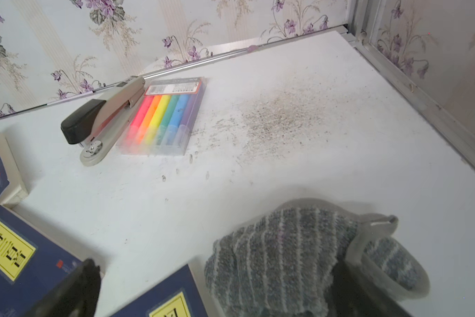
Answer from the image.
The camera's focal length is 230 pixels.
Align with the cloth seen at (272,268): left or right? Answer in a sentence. Horizontally, the cloth seen at (272,268) is offset from the gripper to the right.
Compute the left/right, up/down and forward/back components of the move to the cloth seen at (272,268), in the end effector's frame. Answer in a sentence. Measured from the fingertips in gripper coordinates, the cloth seen at (272,268) lies 4.5 cm to the right, 5.8 cm down and 4.6 cm forward.
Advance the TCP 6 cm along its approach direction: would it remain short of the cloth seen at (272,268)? no
